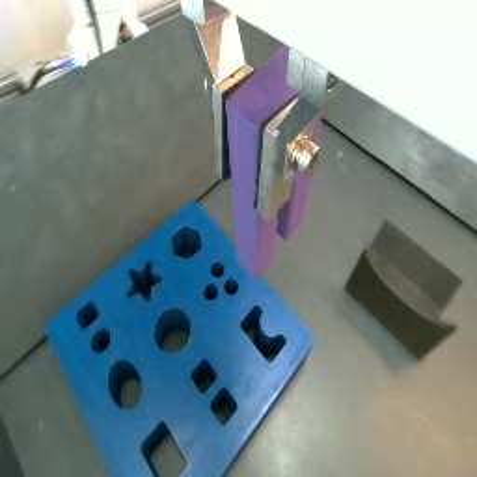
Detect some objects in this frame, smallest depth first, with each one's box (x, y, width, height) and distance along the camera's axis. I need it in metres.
blue shape sorting board: [47, 203, 266, 274], 0.390 m
dark gray curved block: [347, 222, 115, 136], 0.436 m

